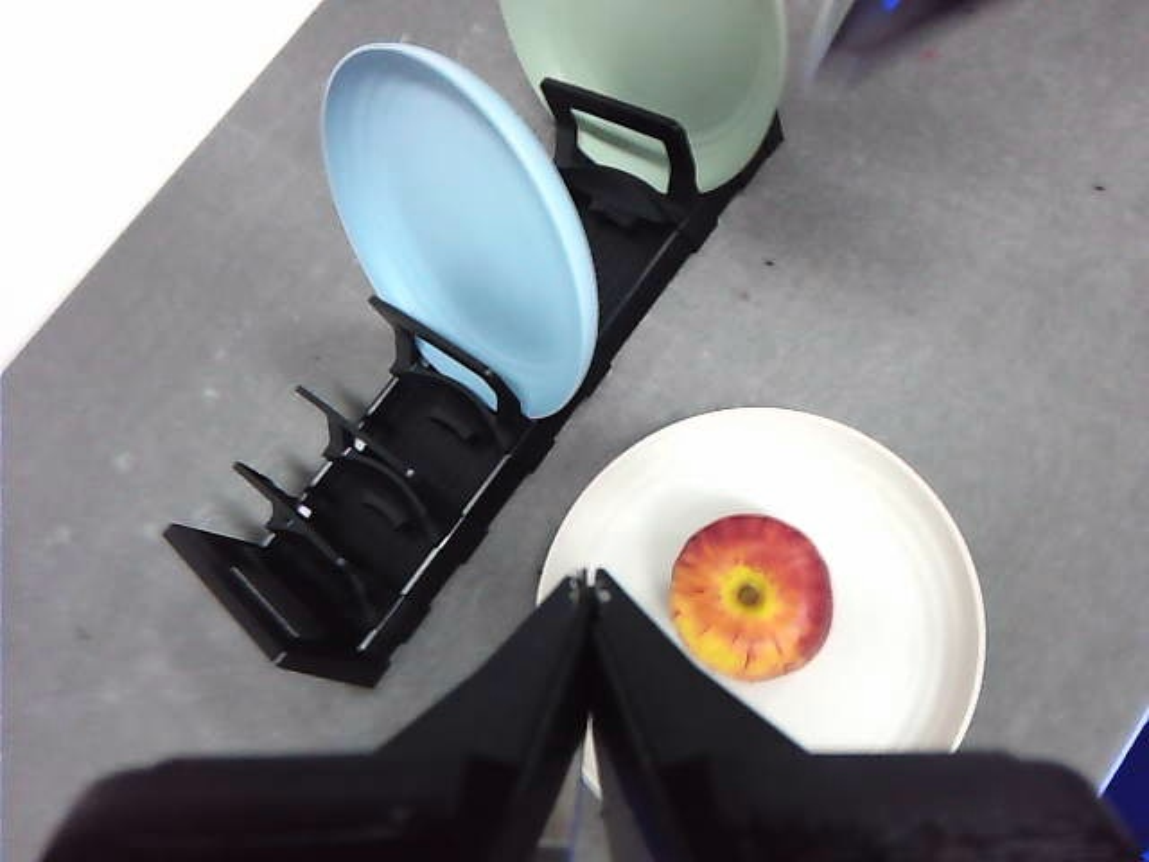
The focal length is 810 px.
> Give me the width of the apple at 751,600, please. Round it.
6 cm
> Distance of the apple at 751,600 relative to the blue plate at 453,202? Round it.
26 cm
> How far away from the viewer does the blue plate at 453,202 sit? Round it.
44 cm
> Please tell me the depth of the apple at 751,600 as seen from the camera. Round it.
33 cm
